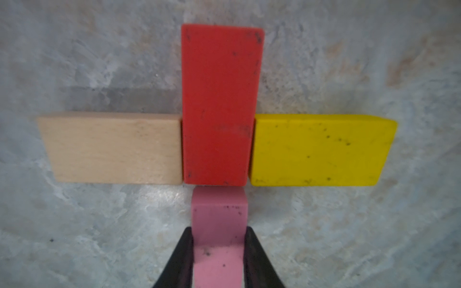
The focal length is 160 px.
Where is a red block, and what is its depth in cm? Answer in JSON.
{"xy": [219, 100], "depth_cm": 6.7}
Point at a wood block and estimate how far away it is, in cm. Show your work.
Position in the image: (112, 147)
Edges: (44, 146), (181, 149)
Apparent size = √((181 − 44)² + (149 − 146)²) = 137 px
Actual size ≈ 6.0 cm
Distance = focal length × actual size / apparent size = 160 × 6.0 / 137 = 7.0 cm
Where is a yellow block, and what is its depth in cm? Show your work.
Position in the image: (319, 150)
Edges: (252, 150), (389, 150)
Apparent size = 389 − 252 = 137 px
Actual size ≈ 6.3 cm
Distance = focal length × actual size / apparent size = 160 × 6.3 / 137 = 7.4 cm
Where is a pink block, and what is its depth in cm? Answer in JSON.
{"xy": [219, 212], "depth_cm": 7.8}
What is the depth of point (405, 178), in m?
0.097
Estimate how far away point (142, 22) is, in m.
0.070
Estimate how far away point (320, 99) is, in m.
0.082
